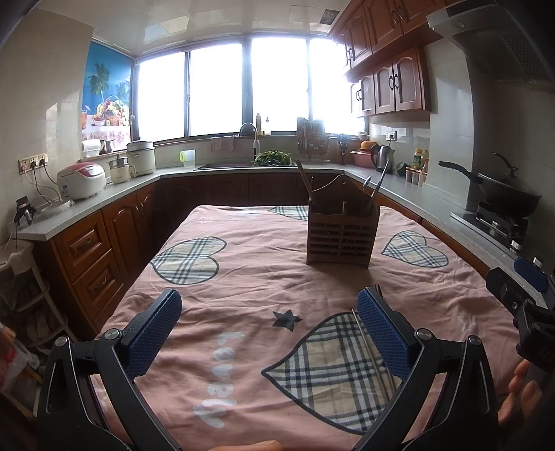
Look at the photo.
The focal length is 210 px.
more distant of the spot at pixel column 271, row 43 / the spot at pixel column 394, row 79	the spot at pixel column 271, row 43
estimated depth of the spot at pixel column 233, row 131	2.10 m
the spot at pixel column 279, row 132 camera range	2.02 m
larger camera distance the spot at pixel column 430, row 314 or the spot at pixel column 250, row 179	the spot at pixel column 250, row 179
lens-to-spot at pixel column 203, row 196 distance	1.58 m
